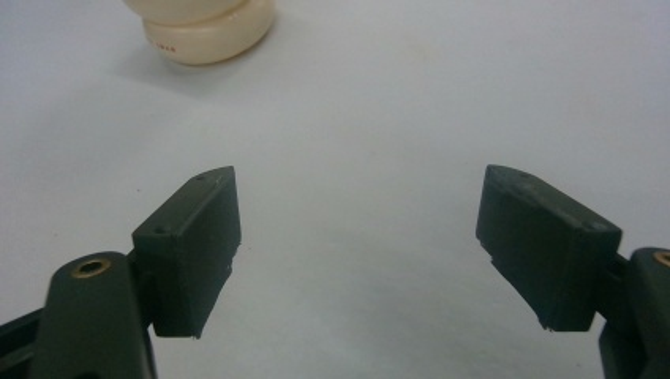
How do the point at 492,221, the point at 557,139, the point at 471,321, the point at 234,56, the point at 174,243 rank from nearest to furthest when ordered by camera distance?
the point at 174,243 → the point at 492,221 → the point at 471,321 → the point at 557,139 → the point at 234,56

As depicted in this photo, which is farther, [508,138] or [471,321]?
[508,138]

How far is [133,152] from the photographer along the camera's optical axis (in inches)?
8.58

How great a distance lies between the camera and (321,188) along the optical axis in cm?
18.5

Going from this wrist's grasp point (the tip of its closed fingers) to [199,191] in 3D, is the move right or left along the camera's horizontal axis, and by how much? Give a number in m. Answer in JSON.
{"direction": "left", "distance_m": 0.042}

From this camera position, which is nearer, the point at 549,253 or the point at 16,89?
the point at 549,253

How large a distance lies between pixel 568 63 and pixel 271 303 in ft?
0.754

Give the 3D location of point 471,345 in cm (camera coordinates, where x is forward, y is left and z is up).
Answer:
(13.5, -5.5, -6.1)

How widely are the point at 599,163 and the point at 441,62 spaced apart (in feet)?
0.367

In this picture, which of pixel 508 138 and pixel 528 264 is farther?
pixel 508 138

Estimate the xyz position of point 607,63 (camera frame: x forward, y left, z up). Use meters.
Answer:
(0.213, -0.171, 0.079)

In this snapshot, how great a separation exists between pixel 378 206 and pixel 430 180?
0.031 meters

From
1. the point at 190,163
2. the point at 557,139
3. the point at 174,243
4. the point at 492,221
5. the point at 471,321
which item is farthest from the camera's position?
the point at 190,163

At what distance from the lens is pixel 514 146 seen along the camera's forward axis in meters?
0.186

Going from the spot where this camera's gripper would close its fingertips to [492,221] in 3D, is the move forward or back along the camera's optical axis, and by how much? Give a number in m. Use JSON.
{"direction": "back", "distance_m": 0.021}

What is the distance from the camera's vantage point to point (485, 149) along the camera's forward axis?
187 millimetres

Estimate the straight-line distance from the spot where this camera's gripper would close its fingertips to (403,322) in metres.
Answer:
0.059

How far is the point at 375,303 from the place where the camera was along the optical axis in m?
0.148

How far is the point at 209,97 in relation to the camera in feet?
0.788

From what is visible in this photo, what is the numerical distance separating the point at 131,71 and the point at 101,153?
0.283ft

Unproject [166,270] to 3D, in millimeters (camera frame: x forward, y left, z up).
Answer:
(70, 34, -16)

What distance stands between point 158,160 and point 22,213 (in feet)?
0.269

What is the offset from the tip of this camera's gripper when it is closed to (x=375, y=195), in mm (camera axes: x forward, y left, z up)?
(67, -13, 6)

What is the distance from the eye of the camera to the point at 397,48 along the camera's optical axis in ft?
0.805

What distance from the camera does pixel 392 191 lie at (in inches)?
7.04

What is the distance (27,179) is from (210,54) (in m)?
0.143

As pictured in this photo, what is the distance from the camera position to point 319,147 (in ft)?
0.662
